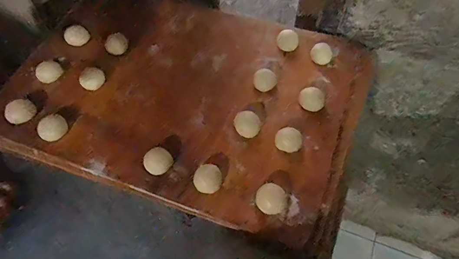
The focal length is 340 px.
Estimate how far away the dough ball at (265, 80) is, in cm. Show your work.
Edge pixels: (253, 80), (277, 80)
Actual size ≈ 4.5 cm
Apparent size = 277 − 253 = 24 px
Depth = focal length × actual size ÷ apparent size = 340 × 4.5 ÷ 24 = 63.8 cm
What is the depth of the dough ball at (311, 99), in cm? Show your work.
Edge pixels: (298, 99), (324, 99)
Actual size ≈ 4.8 cm
Apparent size = 324 − 298 = 26 px
Depth = focal length × actual size ÷ apparent size = 340 × 4.8 ÷ 26 = 62.8 cm
